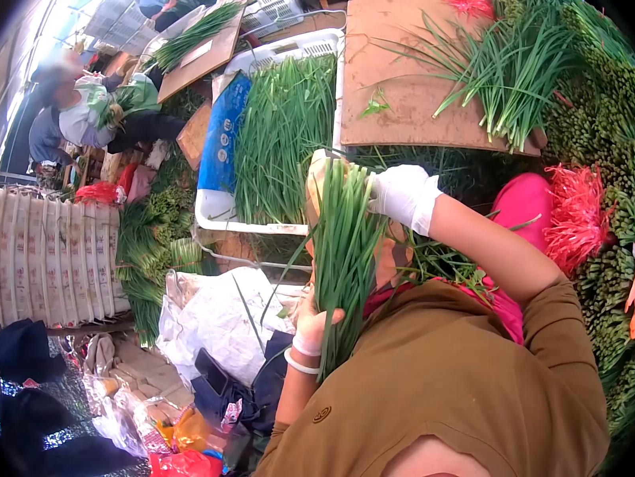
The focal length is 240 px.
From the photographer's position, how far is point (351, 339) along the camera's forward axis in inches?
14.72

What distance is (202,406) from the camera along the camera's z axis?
57.9cm

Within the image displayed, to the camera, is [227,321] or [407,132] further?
[227,321]

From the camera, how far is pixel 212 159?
28.61 inches

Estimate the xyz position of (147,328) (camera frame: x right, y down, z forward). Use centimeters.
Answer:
(-90.7, 47.9, 100.6)

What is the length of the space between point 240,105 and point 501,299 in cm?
101.5

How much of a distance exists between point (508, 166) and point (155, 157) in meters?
1.725

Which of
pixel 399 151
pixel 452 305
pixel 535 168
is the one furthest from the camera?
pixel 399 151

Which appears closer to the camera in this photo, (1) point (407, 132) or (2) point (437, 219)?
(2) point (437, 219)

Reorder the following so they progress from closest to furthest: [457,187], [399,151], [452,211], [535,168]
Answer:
1. [452,211]
2. [535,168]
3. [457,187]
4. [399,151]

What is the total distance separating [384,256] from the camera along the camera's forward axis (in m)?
0.435

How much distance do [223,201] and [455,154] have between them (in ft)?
2.572

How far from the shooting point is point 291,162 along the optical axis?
2.329 ft

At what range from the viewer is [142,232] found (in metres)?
1.059

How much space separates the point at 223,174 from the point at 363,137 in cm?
52.6

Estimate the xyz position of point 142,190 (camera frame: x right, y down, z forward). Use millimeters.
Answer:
(-1038, -284, 1154)

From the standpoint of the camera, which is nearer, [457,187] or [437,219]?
[437,219]

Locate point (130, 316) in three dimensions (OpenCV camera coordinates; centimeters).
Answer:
(-114.4, 47.5, 110.8)

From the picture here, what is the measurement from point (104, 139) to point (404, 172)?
1365 mm

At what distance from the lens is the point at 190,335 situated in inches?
25.61

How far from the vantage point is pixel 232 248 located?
42.18 inches

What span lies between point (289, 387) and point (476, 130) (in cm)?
61.6

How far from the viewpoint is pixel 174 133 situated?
3.339 feet
